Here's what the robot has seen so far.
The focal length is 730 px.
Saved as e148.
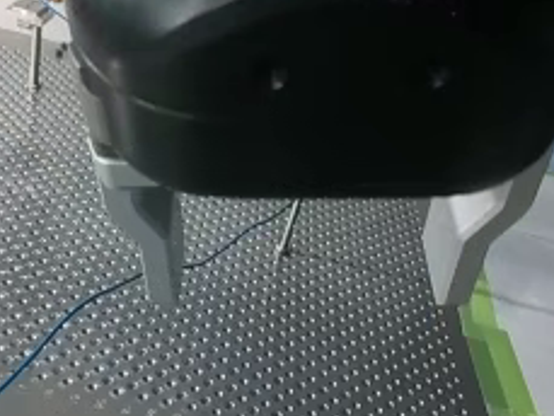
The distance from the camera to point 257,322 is 68.1 cm.
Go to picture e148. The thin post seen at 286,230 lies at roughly 77.7 cm from the camera.
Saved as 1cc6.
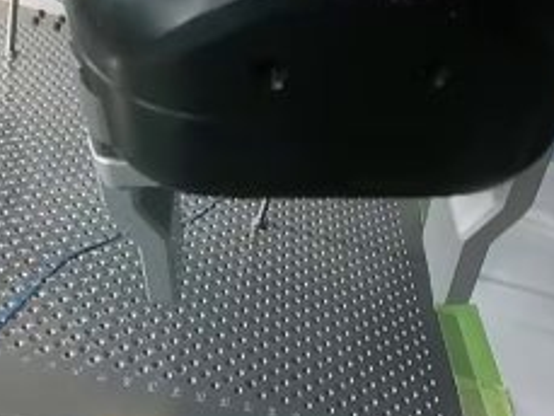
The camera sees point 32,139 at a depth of 80.9 cm.
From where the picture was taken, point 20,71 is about 92.3 cm away.
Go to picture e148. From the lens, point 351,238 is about 85.0 cm away.
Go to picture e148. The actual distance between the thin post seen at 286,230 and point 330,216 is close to 11.3 cm.
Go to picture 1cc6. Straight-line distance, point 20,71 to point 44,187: 24.7 cm.
